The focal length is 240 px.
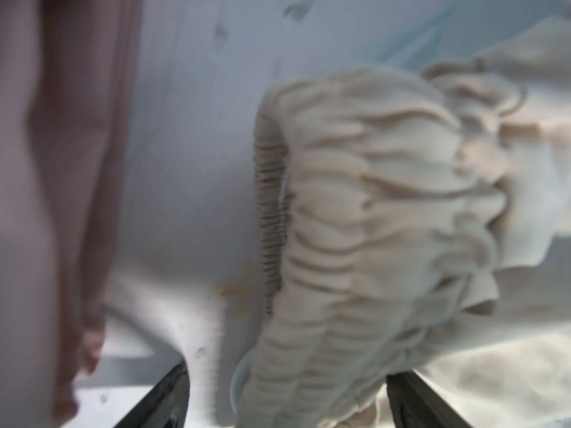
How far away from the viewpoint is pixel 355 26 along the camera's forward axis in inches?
3.11

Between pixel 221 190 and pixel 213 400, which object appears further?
pixel 213 400

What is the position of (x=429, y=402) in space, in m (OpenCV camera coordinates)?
(0.041, 0.050, 0.064)

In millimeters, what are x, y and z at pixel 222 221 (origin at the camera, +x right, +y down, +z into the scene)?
(-22, 3, 83)

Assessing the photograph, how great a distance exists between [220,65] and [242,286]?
69 mm

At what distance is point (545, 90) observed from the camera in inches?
2.41

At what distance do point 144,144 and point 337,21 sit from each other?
6.7 cm

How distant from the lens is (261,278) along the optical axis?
94 mm

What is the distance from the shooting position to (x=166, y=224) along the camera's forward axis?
0.254ft

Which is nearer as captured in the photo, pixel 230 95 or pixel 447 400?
pixel 230 95

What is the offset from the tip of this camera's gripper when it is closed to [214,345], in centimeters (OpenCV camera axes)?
(-3.0, -0.7, 0.5)

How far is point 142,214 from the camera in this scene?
0.244 feet

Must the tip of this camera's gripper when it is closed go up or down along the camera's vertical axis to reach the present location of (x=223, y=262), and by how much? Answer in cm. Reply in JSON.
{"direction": "up", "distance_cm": 4.0}

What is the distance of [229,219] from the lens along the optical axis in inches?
3.28

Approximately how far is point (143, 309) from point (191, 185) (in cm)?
4.4

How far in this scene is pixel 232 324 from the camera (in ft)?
0.313

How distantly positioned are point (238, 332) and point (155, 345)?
3.1cm

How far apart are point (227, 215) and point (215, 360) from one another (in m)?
0.060

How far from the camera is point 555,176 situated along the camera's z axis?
62mm

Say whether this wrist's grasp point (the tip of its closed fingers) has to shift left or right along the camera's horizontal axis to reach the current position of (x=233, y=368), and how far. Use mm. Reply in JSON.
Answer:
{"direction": "left", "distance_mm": 23}

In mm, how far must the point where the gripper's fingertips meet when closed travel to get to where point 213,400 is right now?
41

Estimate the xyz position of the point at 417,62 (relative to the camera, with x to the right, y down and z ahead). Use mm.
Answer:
(47, -50, 89)

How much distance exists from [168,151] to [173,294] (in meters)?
0.046

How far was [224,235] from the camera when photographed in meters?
0.084
